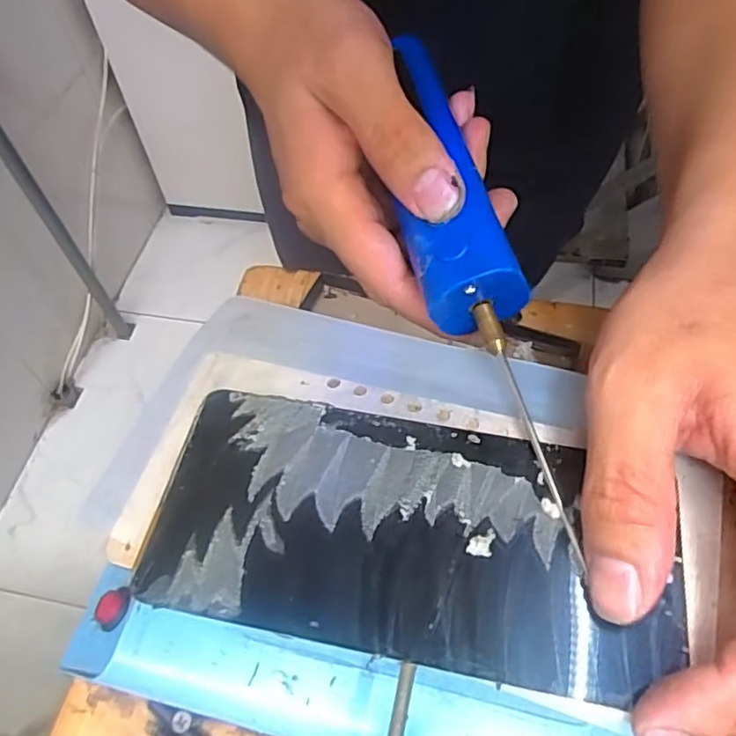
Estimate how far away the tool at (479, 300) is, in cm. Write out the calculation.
Opposite edges: (401, 35), (585, 572)
Physical size parallel to the image plane ≈ 20.2 cm
Size in the image = √((585 - 401)² + (572 - 35)²) = 568 px
Focal length ≈ 610 px
Depth = focal length · physical size / size in the image = 610 · 20.2 / 568 = 21.7 cm
